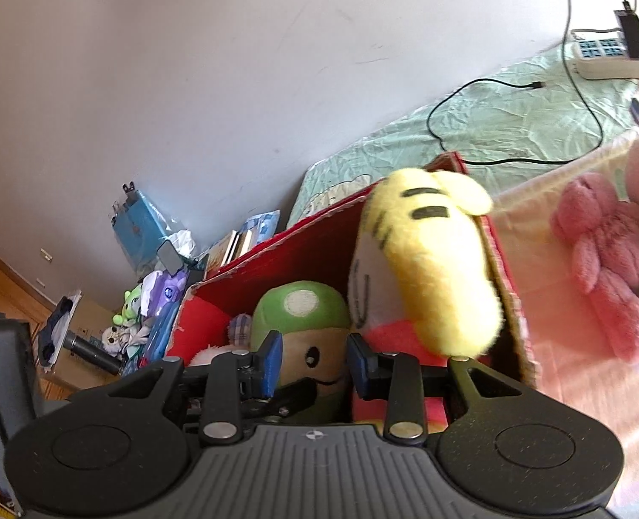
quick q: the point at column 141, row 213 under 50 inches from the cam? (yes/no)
yes
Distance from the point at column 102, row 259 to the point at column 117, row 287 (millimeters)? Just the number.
221
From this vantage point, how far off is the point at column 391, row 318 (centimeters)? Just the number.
13.1
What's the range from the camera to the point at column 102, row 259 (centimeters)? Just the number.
111.2
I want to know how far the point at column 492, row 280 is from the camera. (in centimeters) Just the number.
12.0
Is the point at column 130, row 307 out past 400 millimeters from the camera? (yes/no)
yes
